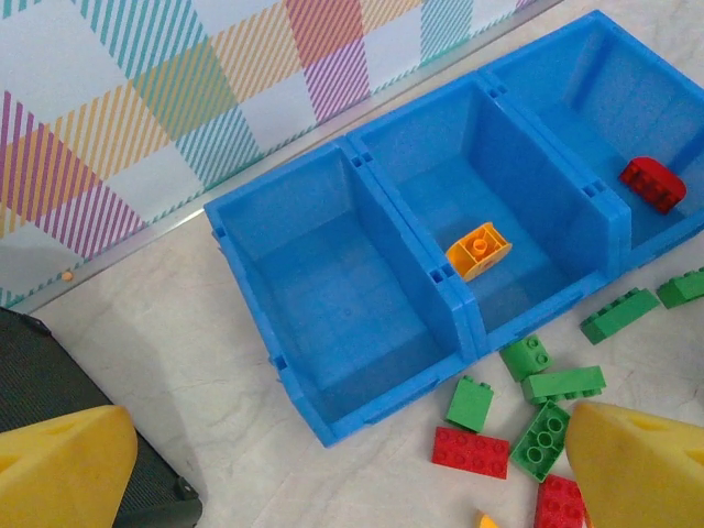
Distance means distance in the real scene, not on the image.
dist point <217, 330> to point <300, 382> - 17 cm
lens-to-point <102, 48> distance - 38 cm
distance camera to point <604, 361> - 41 cm
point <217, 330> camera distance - 47 cm
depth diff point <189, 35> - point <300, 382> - 7 cm
